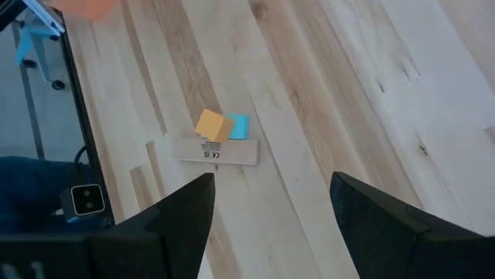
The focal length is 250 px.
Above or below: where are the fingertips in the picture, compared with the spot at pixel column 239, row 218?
In the picture, the fingertips are above the spot at pixel column 239, row 218.

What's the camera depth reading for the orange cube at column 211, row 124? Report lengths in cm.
The camera is 28.8 centimetres from the orange cube at column 211, row 124.

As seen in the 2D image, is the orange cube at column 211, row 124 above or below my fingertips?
In the 2D image, the orange cube at column 211, row 124 is above the fingertips.

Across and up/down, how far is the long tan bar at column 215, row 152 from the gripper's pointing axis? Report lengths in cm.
The alignment correction needed for the long tan bar at column 215, row 152 in the end effector's frame is 5.4 centimetres to the left and 7.0 centimetres down.

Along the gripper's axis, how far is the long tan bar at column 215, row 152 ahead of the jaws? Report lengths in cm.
I'd say 19.8 centimetres.

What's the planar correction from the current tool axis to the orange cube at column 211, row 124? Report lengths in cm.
Aligning the claw with the orange cube at column 211, row 124 in the gripper frame takes 5.5 centimetres to the left and 2.8 centimetres down.

